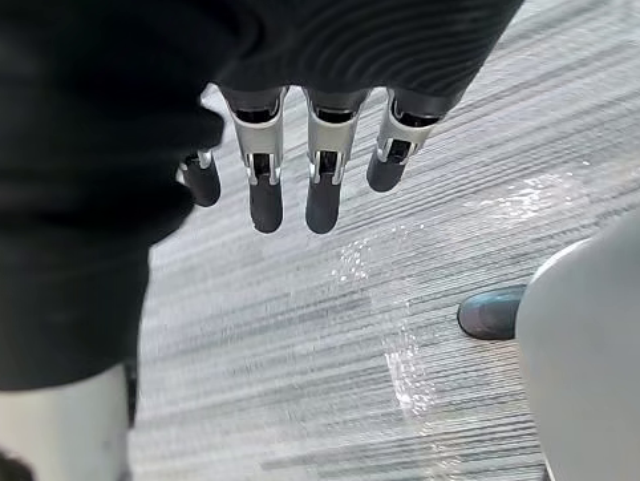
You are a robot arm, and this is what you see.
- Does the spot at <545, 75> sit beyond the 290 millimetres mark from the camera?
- Yes
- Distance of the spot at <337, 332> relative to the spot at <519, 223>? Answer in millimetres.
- Approx. 287 millimetres
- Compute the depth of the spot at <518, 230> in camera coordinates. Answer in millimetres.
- Approx. 530 millimetres
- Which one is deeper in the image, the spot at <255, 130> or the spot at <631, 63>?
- The spot at <631, 63>
